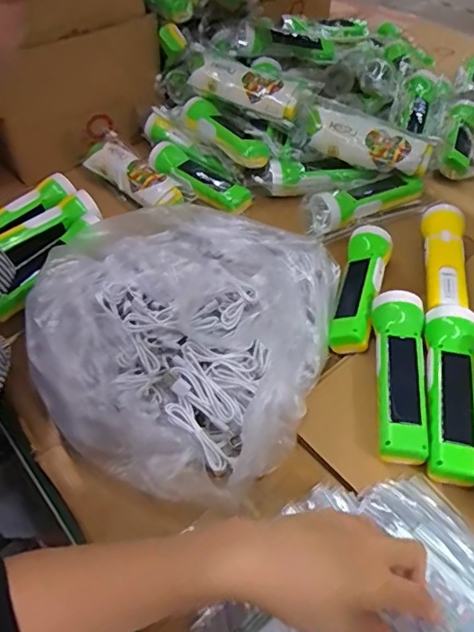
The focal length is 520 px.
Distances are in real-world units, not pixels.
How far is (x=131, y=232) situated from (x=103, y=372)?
0.197 m

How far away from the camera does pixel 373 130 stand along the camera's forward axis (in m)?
0.702

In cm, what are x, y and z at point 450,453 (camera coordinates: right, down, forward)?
(18.1, 11.6, 43.5)

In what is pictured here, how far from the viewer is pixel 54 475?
509 mm

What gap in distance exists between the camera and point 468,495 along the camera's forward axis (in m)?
0.437

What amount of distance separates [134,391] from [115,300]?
0.097m

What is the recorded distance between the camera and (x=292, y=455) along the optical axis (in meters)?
0.481

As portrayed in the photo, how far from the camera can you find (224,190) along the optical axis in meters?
0.729

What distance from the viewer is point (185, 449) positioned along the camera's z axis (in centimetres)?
47.6

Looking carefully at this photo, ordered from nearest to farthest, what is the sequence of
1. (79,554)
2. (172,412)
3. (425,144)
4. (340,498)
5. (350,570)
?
(350,570) → (79,554) → (340,498) → (172,412) → (425,144)

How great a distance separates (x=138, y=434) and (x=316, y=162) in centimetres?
48.1

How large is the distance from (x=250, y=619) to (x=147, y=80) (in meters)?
0.946

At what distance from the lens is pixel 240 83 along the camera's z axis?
77.0 cm

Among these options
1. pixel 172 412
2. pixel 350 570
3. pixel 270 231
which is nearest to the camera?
pixel 350 570

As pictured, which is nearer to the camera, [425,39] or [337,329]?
[337,329]

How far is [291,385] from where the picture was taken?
475 mm

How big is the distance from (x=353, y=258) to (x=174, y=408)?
0.275 metres

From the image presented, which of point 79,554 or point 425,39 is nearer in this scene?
point 79,554

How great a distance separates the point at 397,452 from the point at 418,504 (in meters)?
0.044

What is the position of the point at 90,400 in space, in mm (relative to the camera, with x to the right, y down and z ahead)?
(-131, 75, 481)

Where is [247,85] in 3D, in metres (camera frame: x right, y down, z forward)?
(0.016, -0.347, 0.760)

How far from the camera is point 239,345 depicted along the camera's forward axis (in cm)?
51.0

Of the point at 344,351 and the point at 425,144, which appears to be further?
the point at 425,144
